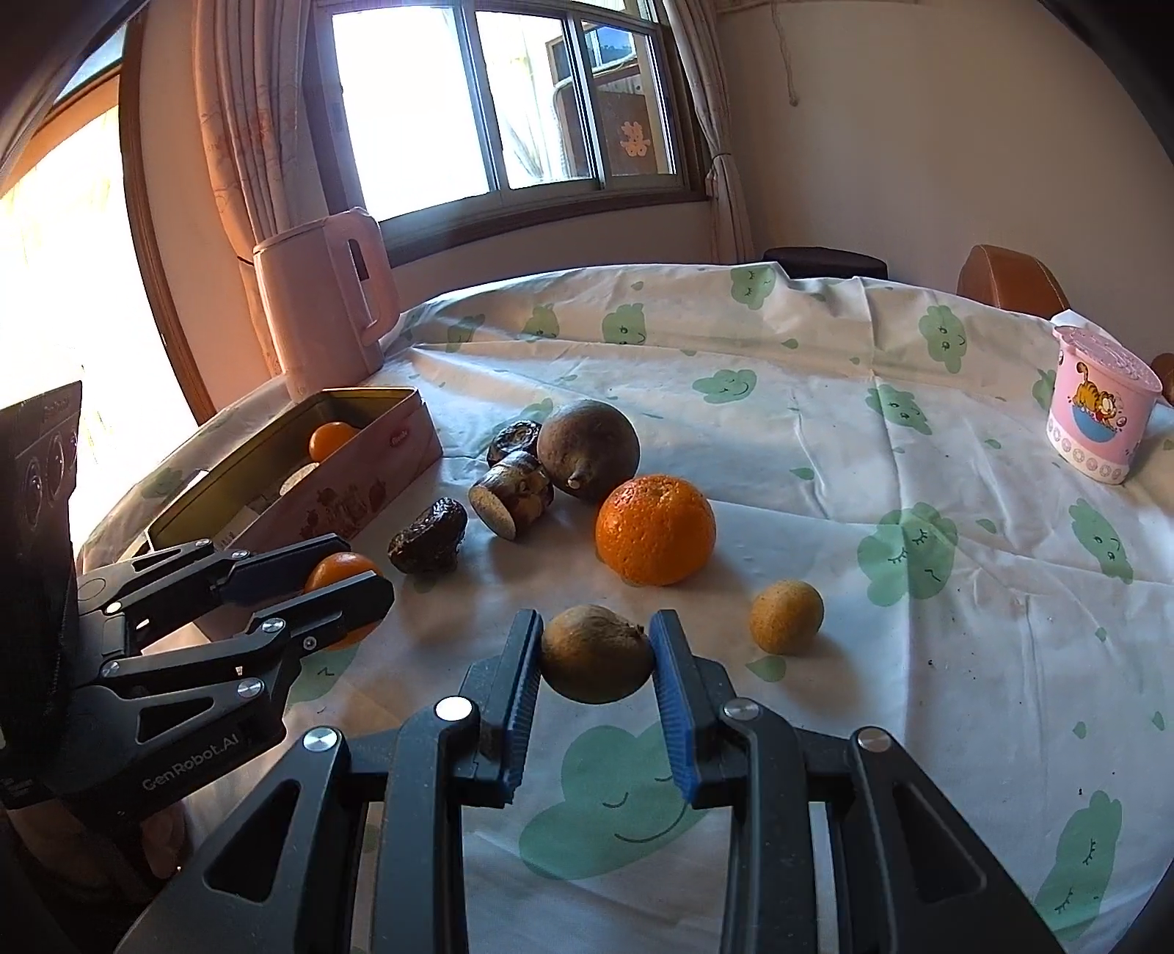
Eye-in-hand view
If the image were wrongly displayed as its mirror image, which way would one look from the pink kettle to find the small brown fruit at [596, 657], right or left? left
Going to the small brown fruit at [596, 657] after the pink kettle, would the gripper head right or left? right
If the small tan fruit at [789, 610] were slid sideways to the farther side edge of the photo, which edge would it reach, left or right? left
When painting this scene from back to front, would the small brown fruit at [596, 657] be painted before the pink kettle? no
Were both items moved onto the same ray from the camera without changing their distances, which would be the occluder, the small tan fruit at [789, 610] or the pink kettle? the small tan fruit
